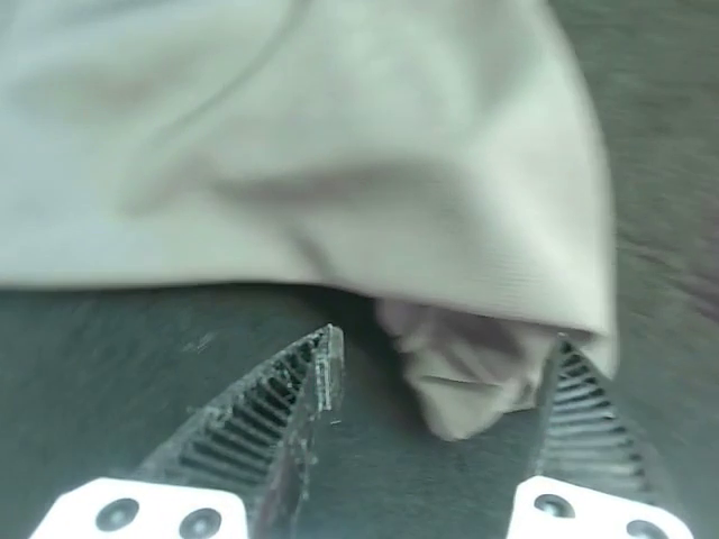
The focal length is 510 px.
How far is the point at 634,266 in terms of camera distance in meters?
0.21

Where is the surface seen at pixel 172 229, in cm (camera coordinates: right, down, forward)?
(-6.7, -1.2, 18.9)

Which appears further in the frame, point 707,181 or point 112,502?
point 707,181

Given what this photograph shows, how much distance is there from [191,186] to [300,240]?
1.78 inches

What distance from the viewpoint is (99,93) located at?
0.629 feet

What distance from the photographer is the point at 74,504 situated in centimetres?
7.2

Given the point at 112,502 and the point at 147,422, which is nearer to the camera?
the point at 112,502

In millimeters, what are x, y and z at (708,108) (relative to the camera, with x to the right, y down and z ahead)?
(148, -64, 213)

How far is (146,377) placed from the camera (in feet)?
0.64

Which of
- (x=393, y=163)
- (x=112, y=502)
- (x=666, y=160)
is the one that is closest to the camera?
(x=112, y=502)

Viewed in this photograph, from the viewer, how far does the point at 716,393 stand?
21.5 cm

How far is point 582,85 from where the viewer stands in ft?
0.70

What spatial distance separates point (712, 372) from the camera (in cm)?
21.5

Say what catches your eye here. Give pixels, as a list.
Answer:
- grey shirt [472, 359]

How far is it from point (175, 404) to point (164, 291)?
4.3 cm

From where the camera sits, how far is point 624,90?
0.21 metres

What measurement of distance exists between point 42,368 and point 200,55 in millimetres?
143

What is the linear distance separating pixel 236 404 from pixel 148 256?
111mm
